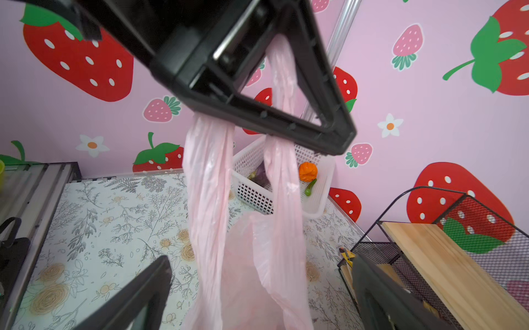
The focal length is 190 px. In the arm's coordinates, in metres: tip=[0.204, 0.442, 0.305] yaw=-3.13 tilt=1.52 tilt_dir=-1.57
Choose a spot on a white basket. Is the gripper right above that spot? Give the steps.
White basket: at (251, 197)
Spot straight below the gripper: below the image
Error right in the image ≈ 0.044 m
Error up in the image ≈ 0.326 m
Image right, in the arm's axes = (cos(yaw), sin(yaw)) = (cos(-3.13), sin(-3.13)) = (-1.000, -0.012)
Image up, in the arm's axes = (-sin(yaw), cos(yaw)) = (0.012, -1.000)
Move = error right × image right + error up × image up = 0.044 × (-1.000, -0.012) + 0.326 × (0.012, -1.000) = (-0.040, -0.327) m
New position = tip + move = (0.204, 0.442) + (-0.040, -0.327) = (0.164, 0.115) m
Distance to move = √((-0.040)² + (-0.327)²) = 0.329 m
Lined up (within 0.02 m)? 0.329 ≥ 0.02, so no
